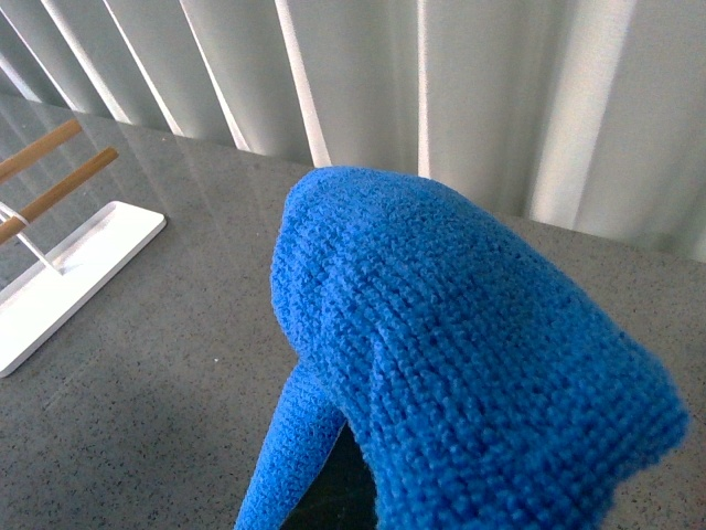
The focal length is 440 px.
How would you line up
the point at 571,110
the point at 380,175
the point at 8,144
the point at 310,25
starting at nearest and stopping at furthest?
the point at 380,175
the point at 571,110
the point at 310,25
the point at 8,144

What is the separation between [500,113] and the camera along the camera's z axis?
1.524ft

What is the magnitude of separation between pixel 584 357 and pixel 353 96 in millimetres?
514

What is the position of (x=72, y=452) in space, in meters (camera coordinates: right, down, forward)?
(-0.248, 0.161, 0.384)

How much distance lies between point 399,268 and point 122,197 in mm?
694

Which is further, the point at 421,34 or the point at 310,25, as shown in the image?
the point at 310,25

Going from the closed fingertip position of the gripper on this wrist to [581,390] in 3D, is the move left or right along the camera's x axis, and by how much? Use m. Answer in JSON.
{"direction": "right", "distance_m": 0.025}

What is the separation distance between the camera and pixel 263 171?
643 mm

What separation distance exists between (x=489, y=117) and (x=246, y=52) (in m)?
0.317

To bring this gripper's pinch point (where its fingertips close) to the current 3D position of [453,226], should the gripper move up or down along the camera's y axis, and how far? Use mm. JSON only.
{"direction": "up", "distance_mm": 30}

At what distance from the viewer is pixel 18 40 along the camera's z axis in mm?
825

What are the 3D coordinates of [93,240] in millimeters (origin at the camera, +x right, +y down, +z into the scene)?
(-350, -41, 588)

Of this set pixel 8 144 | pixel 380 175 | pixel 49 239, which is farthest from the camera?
pixel 8 144

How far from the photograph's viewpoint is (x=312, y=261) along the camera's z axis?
0.259ft

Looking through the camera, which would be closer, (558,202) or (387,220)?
(387,220)

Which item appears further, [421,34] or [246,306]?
[246,306]

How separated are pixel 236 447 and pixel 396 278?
0.346m

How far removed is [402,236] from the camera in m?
0.077

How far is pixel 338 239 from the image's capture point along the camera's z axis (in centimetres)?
7.9

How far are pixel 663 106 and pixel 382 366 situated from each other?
0.414 metres

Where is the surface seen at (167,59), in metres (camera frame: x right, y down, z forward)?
(-0.274, -0.312, 0.642)

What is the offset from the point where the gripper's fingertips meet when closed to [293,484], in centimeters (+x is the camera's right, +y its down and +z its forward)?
(-2.2, 2.9, 0.6)

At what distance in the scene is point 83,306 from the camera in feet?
1.668

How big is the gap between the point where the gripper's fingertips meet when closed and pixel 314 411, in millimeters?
22

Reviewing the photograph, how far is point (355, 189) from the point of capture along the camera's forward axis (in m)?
0.090

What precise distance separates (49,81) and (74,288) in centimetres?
61.4

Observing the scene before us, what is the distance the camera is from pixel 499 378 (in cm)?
6.2
